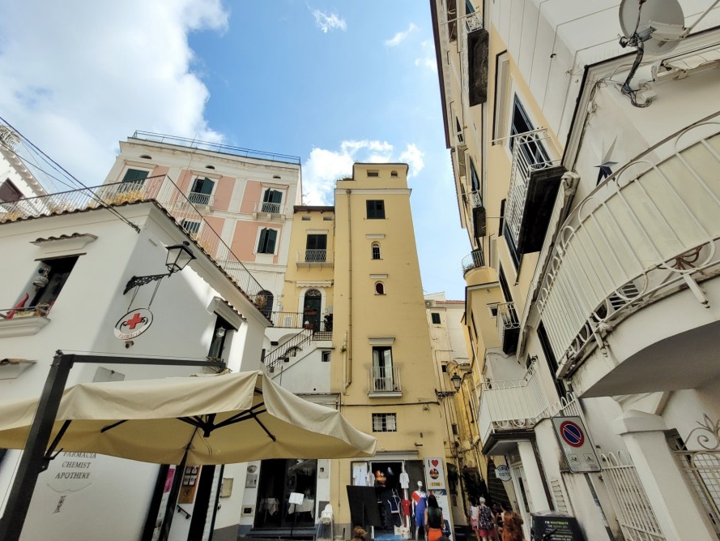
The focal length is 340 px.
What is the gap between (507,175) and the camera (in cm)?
842

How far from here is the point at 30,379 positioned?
5.95 m

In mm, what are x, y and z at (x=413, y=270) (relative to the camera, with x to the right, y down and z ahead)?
(2897, 5, 18308)

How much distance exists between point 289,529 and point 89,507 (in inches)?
367

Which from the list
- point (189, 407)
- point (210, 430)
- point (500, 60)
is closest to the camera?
point (189, 407)

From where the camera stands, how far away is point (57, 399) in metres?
2.89

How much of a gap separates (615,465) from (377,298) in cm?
1289

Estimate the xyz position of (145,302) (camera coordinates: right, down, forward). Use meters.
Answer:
(-4.71, 0.70, 7.39)

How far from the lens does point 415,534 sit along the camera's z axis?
11408mm

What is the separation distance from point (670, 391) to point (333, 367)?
13.2 meters

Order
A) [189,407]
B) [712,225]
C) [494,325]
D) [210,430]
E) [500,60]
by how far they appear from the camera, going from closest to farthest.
[712,225] < [189,407] < [210,430] < [500,60] < [494,325]

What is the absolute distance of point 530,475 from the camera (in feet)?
30.4

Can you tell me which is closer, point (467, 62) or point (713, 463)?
point (713, 463)

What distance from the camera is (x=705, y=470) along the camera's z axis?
3.23 m

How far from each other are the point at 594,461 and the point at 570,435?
0.41m

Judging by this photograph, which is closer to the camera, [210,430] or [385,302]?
[210,430]

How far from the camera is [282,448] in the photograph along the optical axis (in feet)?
17.7

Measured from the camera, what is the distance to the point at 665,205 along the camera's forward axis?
100 inches

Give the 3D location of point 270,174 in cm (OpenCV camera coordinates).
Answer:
(-610, -653, 2308)

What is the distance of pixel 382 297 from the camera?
17502 millimetres

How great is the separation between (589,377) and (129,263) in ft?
27.0

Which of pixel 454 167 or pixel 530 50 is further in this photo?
pixel 454 167

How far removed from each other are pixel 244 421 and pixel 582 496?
612cm
